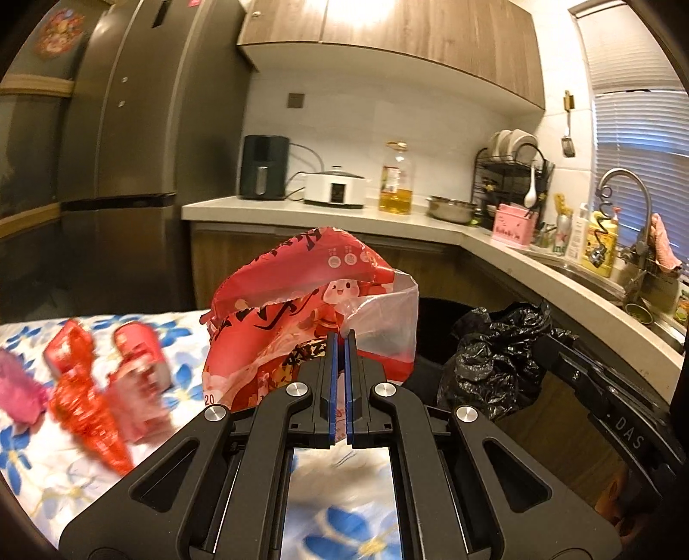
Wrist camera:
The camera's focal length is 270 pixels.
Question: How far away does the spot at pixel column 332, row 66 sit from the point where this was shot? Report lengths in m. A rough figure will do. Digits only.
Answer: 1.02

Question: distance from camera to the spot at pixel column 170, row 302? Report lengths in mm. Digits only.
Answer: 772

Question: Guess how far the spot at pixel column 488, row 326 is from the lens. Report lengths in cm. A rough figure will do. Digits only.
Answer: 16

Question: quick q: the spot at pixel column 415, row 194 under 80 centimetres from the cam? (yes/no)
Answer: no

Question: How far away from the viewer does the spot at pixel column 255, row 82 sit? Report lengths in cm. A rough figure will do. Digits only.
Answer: 110

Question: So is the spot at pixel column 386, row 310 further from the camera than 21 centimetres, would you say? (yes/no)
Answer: no

